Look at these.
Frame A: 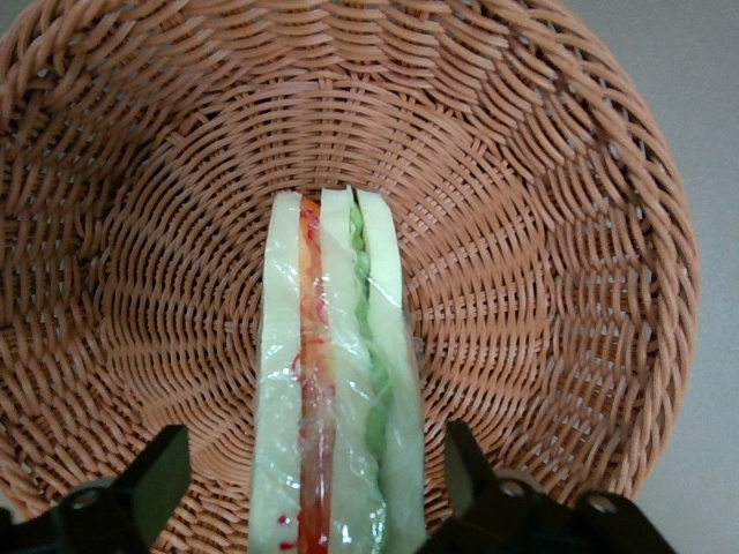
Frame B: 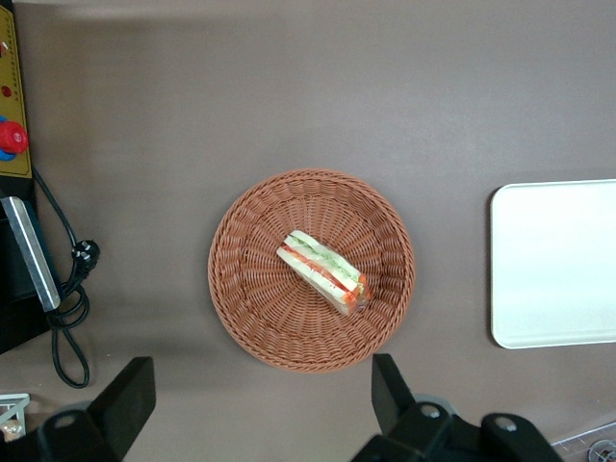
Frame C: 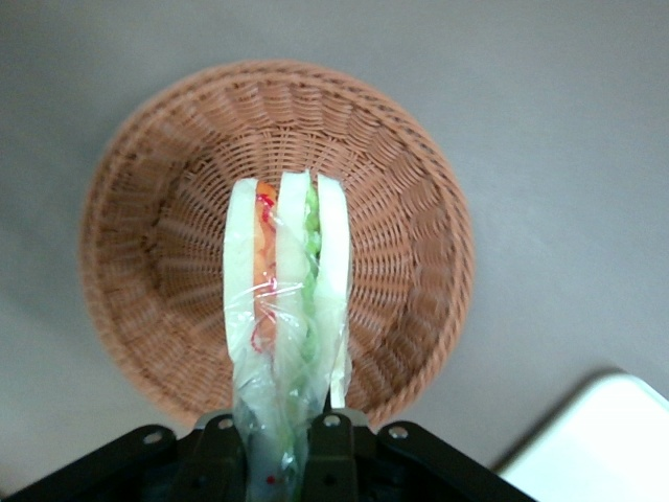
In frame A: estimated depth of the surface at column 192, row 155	8 inches
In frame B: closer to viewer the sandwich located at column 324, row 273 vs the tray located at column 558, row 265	The sandwich
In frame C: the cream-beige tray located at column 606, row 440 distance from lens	15 inches
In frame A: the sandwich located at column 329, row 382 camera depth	5 inches
